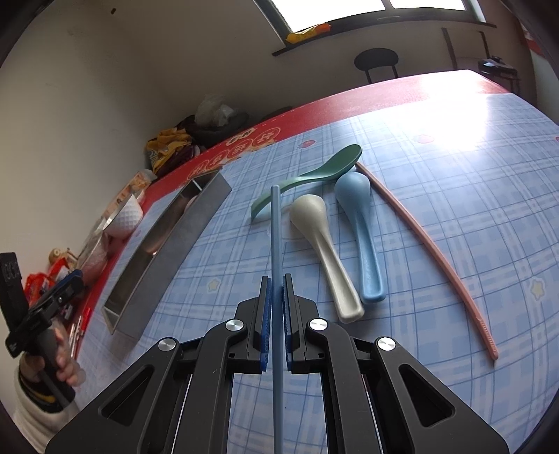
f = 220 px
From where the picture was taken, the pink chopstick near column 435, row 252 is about 0.117 meters away.
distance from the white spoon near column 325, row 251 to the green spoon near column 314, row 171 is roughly 0.110 meters
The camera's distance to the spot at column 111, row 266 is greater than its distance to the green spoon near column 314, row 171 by 0.214 meters.
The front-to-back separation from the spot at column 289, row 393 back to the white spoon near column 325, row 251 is 0.054 meters.
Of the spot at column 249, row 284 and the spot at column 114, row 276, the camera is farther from the spot at column 114, row 276.
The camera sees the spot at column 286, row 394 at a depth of 0.109 meters.
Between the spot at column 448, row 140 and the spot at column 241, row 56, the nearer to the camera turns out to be the spot at column 448, row 140.
